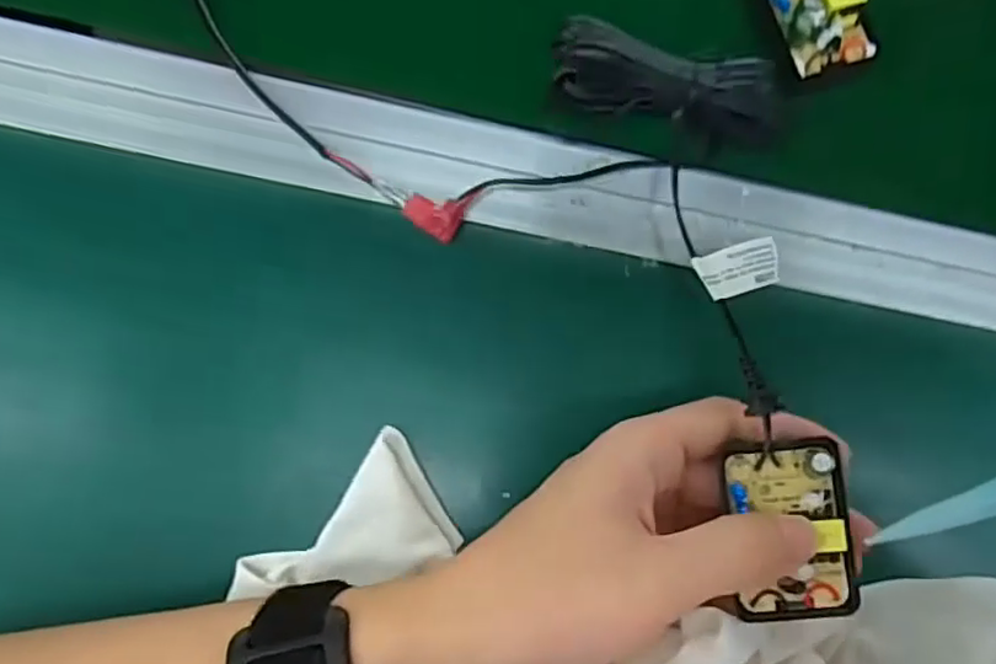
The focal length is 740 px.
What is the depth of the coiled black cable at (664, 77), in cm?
30.0
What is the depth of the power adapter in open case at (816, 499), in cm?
24.5
